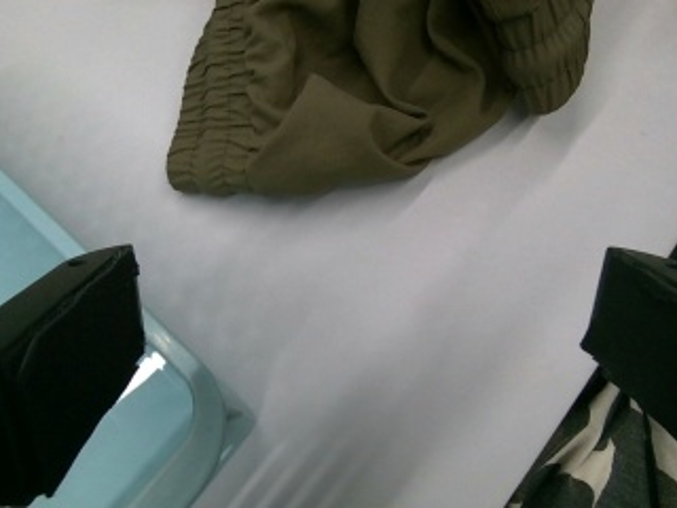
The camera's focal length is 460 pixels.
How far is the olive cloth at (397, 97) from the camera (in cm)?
20.7
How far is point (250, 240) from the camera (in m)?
0.210
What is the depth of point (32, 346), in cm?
6.2
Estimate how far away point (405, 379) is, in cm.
18.2
